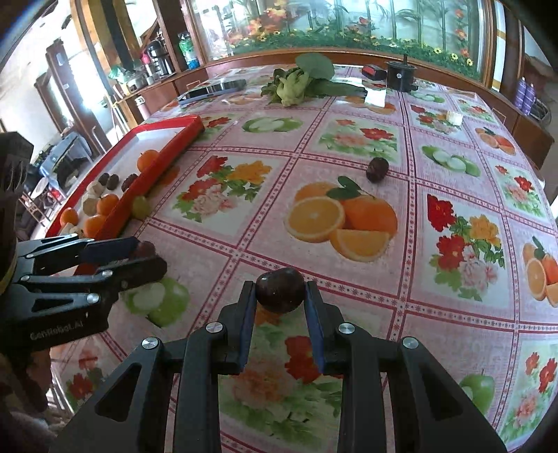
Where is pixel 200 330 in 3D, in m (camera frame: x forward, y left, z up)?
(0.074, 0.030, -0.039)

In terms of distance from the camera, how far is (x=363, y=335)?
0.233ft

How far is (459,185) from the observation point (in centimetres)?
16.0

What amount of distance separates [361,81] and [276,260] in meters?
0.448

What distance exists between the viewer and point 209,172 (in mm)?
226

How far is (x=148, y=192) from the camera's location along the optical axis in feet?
0.754

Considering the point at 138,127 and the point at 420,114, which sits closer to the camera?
the point at 420,114

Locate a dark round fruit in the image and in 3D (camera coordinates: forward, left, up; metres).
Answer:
(280, 290), at (0.111, -0.002, -0.031)

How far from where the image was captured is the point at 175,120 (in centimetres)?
28.9

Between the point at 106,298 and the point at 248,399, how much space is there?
99mm

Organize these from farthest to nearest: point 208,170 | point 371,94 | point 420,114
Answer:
point 371,94
point 420,114
point 208,170

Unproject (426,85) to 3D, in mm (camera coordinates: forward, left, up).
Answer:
(329, -360, 355)

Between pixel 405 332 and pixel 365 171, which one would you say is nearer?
pixel 405 332

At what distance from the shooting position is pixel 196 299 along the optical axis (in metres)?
0.142

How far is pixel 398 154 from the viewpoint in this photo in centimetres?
19.6

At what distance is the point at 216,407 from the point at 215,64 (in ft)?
5.222

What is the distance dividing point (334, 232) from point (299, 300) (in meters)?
0.065

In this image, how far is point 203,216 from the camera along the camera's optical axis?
0.187m
